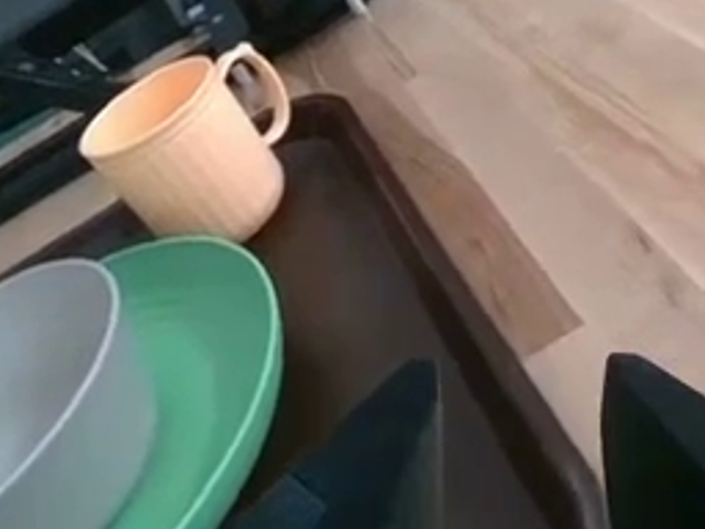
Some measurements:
the spot at 698,56 z distance from camera ... 44.0 cm
the spot at 323,354 observed depth ... 42.0 cm
camera range to the spot at 637,475 ... 8.6 cm
the spot at 240,144 to the spot at 637,475 straight line ... 44.2 cm
further back: the spot at 524,461 or the spot at 240,144 ... The spot at 240,144
camera range to the spot at 97,436 ... 35.6 cm
